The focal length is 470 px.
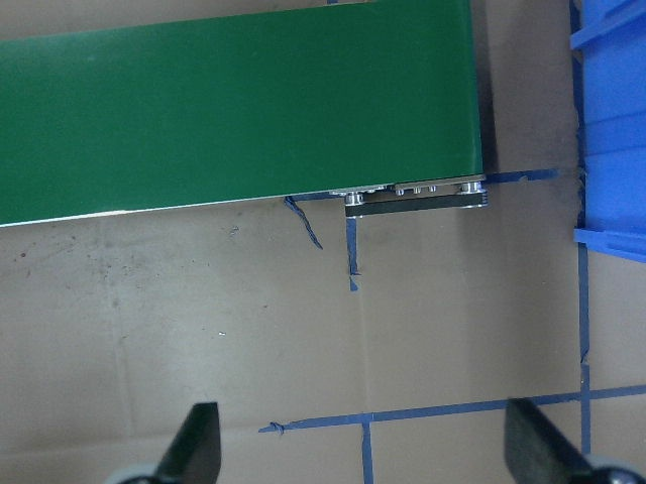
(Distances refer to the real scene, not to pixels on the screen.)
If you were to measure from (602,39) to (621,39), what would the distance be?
0.028 metres

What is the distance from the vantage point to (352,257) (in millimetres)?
479

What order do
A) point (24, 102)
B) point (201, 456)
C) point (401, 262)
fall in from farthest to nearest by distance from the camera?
point (401, 262), point (24, 102), point (201, 456)

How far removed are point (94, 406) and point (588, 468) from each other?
1.638 ft

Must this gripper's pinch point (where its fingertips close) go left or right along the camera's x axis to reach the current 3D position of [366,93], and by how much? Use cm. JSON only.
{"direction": "right", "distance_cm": 2.3}

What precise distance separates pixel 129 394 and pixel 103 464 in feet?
0.274

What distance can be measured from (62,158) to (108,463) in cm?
32.3

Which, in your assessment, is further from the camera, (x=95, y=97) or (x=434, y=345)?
(x=434, y=345)

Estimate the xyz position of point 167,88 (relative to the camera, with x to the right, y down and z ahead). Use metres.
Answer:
(-0.131, -0.128, 0.389)

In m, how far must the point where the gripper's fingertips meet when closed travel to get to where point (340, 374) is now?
0.342

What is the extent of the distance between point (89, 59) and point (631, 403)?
2.066 feet

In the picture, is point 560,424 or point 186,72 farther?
point 560,424

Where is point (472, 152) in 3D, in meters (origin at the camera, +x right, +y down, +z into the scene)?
(0.125, -0.076, 0.399)

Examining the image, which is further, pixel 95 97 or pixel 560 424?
pixel 560 424

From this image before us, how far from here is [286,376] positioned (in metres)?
0.491

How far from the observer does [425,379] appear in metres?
0.496

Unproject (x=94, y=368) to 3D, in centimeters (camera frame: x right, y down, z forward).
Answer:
(-23.8, 13.1, 48.5)

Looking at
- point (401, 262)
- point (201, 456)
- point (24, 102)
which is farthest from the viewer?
point (401, 262)

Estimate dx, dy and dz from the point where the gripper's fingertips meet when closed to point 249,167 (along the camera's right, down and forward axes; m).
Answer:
(-0.075, -0.120, 0.236)

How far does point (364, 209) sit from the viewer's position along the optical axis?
0.427m

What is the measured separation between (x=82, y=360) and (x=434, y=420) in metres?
0.374

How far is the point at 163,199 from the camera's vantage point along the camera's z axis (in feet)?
1.296

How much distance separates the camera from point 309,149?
0.396 m

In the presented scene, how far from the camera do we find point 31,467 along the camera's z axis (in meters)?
0.495

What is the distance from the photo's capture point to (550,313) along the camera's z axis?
49.1 centimetres

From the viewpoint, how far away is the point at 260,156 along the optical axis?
0.396 meters

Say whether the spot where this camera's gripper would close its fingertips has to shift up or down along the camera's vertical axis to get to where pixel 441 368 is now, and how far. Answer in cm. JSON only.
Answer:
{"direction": "down", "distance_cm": 7.6}
